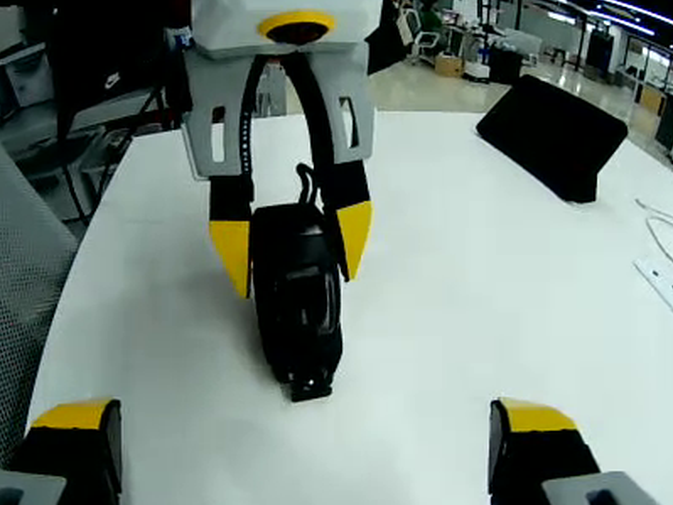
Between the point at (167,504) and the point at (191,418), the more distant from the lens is the point at (191,418).
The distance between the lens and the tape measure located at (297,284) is 0.17 meters.
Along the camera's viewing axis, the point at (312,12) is 0.10 meters out.
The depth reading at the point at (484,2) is 4.41 meters.
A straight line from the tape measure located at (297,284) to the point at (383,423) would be 0.10 meters long.
